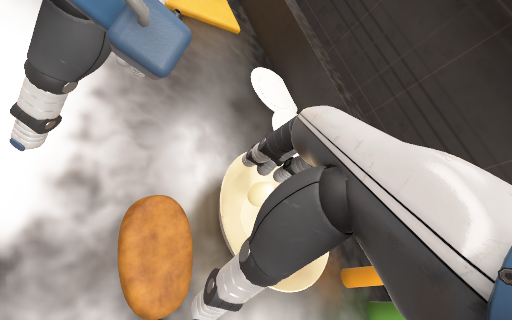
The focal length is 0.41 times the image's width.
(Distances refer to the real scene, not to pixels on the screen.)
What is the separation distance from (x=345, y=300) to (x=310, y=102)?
2.411 feet

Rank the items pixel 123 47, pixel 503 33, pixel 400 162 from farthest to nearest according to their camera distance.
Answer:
pixel 503 33 > pixel 400 162 > pixel 123 47

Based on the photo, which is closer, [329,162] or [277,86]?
[329,162]

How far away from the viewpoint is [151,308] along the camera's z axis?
361 millimetres

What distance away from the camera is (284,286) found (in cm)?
48.9

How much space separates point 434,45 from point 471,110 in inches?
18.46

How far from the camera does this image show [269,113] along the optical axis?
0.89 metres

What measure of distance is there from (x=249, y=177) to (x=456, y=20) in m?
1.66

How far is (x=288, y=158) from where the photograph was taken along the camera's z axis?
272mm

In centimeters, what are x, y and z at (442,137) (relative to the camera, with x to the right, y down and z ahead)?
(120.9, -14.6, 143.3)

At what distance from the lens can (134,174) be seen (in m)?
0.48

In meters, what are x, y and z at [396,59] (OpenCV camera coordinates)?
(0.997, -0.713, 1.569)

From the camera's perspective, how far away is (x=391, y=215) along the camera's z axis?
0.07 m

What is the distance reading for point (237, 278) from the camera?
13.7cm

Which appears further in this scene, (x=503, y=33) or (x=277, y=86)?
(x=503, y=33)

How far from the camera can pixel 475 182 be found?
0.07 meters

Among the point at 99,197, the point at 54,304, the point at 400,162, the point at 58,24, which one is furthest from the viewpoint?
the point at 99,197

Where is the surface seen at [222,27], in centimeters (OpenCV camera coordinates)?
(-14.4, -56.9, 94.9)

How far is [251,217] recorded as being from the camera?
604mm

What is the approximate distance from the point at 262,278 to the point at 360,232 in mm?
67

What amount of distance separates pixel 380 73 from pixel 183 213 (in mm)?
1782

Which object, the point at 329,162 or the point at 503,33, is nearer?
the point at 329,162

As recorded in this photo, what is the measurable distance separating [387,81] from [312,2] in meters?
1.02
